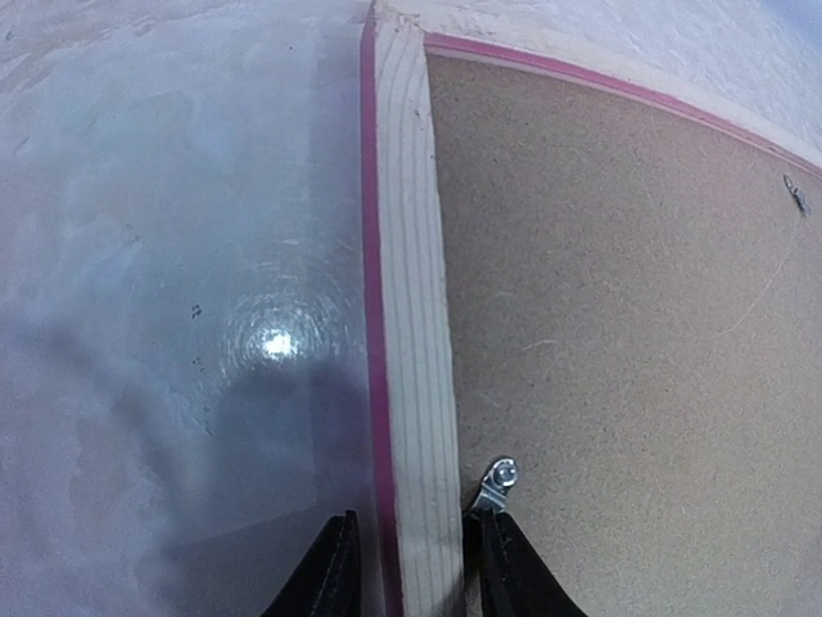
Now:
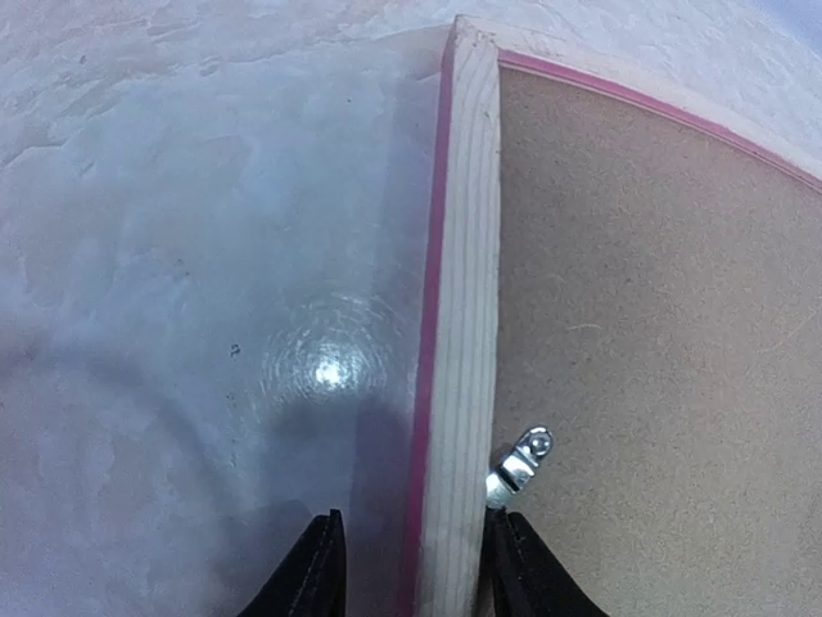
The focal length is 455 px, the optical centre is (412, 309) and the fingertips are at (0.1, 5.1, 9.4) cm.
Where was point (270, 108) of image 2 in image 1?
[210, 61]
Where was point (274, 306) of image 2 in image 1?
[230, 263]
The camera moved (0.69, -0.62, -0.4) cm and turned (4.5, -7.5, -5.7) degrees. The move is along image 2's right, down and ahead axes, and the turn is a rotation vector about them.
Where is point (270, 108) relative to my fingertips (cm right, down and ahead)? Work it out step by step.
Same point in image 1: (210, 61)
Lens distortion: too large to triangulate
Depth ≈ 12.7 cm
Right of the camera ≈ -4.4 cm
Down from the camera ≈ -6.2 cm
From the fingertips = (right, down, depth) − fingertips = (-4.4, -6.2, 12.7) − (0.1, 5.1, 9.4) = (-4.5, -11.3, 3.3) cm
Between the fingers? no
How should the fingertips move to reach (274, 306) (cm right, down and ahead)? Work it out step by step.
Same point in image 1: (230, 263)
Lens distortion: too large to triangulate
Depth ≈ 11.3 cm
Right of the camera = (x − centre x) × depth ÷ focal length = (274 − 412) × 11.3 ÷ 455 = -3.4 cm
Down from the camera = (y − centre y) × depth ÷ focal length = (306 − 309) × 11.3 ÷ 455 = -0.1 cm
From the fingertips = (right, down, depth) − fingertips = (-3.4, -0.1, 11.3) − (0.1, 5.1, 9.4) = (-3.5, -5.2, 1.9) cm
Between the fingers? no
